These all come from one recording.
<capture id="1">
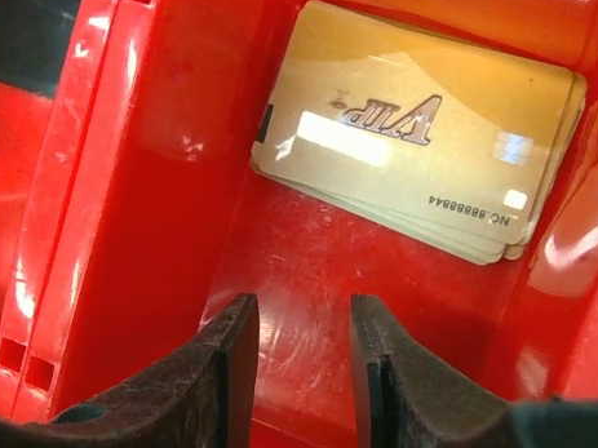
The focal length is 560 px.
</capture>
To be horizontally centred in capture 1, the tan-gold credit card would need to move left.
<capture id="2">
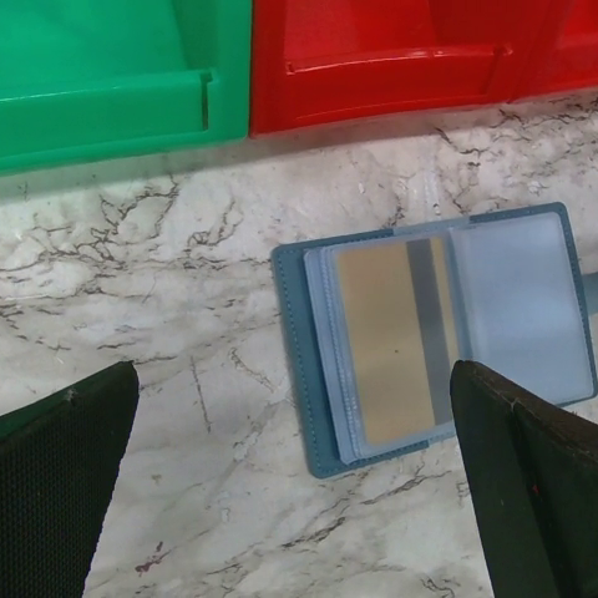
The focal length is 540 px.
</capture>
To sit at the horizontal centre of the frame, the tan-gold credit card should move left.
